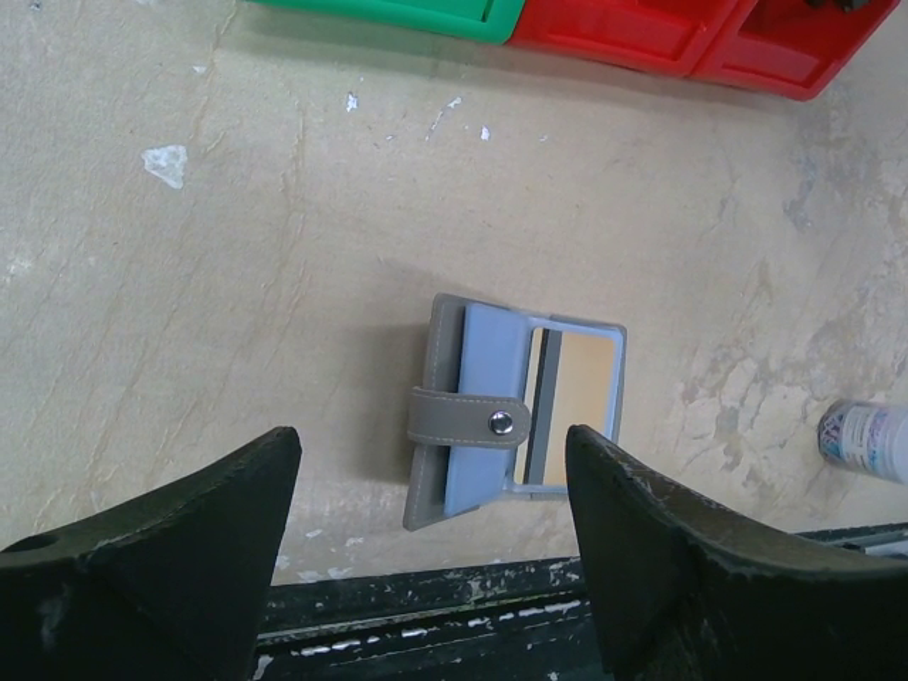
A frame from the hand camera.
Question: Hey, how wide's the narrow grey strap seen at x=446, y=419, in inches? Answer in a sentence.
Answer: The physical width of the narrow grey strap seen at x=446, y=419 comes out to 0.7 in.

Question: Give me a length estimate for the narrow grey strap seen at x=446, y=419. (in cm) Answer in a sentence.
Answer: The longest side of the narrow grey strap seen at x=446, y=419 is approximately 4.9 cm.

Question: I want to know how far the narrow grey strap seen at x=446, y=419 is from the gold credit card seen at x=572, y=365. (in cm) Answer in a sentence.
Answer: As the crow flies, the narrow grey strap seen at x=446, y=419 to the gold credit card seen at x=572, y=365 is 11.4 cm.

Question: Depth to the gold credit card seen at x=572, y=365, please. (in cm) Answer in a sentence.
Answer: From the lens, the gold credit card seen at x=572, y=365 is about 30.9 cm away.

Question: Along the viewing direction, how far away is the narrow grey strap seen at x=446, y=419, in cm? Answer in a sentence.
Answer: The estimated depth of the narrow grey strap seen at x=446, y=419 from the camera is 22.0 cm.

